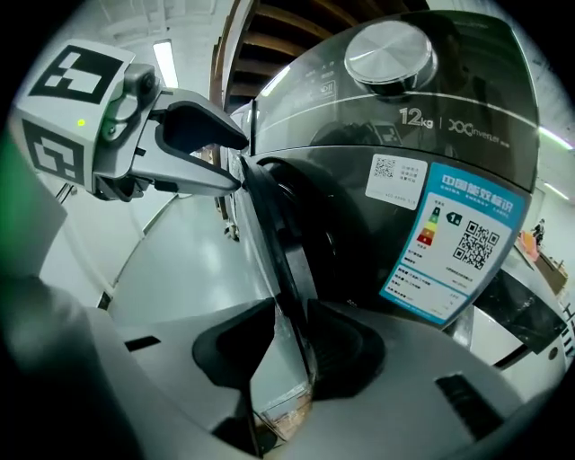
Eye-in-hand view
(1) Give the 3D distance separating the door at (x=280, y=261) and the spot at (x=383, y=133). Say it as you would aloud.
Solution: five inches
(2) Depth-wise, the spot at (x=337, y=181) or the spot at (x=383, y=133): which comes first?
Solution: the spot at (x=383, y=133)
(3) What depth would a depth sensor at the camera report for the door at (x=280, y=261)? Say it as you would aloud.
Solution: four inches
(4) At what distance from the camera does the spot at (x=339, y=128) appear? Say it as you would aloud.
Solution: four inches
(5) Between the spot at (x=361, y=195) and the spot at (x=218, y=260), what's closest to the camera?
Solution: the spot at (x=361, y=195)
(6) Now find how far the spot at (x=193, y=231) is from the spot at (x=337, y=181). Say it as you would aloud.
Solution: eighty-one inches
